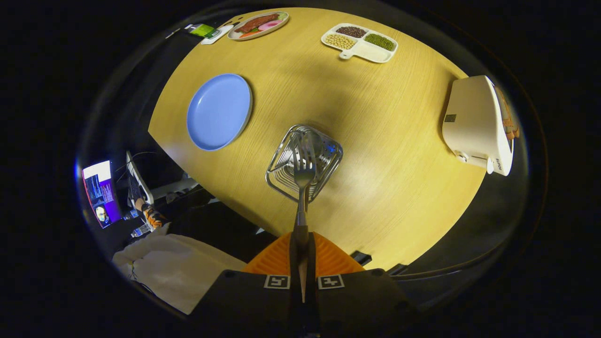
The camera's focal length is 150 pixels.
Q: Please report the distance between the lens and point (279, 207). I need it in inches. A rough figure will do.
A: The depth is 13 inches.
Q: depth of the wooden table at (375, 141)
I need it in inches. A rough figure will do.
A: 10 inches.
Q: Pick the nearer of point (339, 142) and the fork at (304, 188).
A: Pretty sure it's the fork at (304, 188).
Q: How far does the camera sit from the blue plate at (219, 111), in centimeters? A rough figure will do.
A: The blue plate at (219, 111) sits about 30 centimeters away.
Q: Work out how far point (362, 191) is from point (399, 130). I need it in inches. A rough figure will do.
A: My estimate is 6 inches.
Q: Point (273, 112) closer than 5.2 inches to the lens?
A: no
